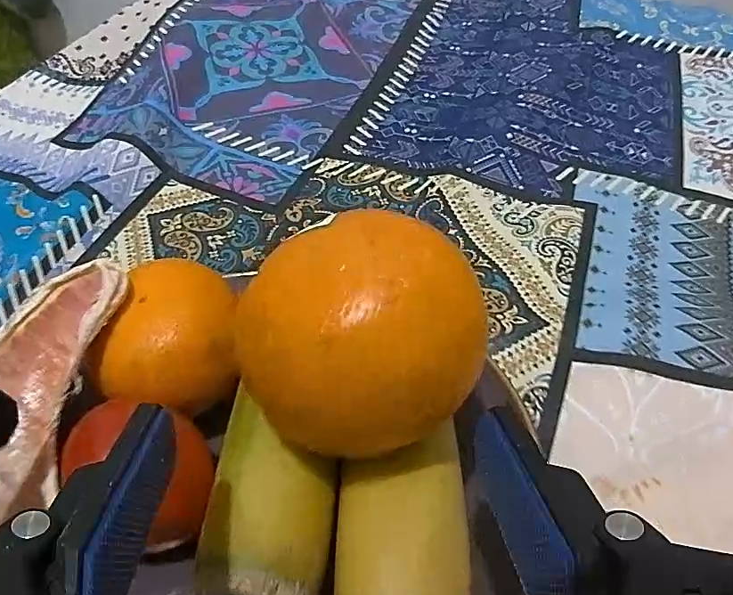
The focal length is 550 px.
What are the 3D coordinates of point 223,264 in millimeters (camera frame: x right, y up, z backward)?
(-71, 17, -269)

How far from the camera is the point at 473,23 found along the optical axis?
0.40 metres

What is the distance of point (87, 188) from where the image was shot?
0.897 feet

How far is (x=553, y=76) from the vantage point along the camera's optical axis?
13.18 inches

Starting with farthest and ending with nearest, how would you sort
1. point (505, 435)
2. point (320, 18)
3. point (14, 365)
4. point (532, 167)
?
point (320, 18), point (532, 167), point (14, 365), point (505, 435)

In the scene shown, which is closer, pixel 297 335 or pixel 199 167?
pixel 297 335

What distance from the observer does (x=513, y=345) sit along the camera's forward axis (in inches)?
8.85

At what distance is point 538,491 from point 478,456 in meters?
0.03

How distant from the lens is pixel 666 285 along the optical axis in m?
0.24

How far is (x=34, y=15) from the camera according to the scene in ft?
3.80

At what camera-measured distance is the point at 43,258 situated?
248 millimetres

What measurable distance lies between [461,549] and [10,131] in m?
0.42

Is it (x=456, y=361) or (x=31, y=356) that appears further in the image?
(x=31, y=356)

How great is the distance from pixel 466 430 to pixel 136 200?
0.22 meters

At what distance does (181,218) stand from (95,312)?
0.13 m

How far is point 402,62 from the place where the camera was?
383 millimetres

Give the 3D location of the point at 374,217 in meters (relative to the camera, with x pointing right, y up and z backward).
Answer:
(0.002, 0.021, -0.143)

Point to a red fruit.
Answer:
[180, 476]
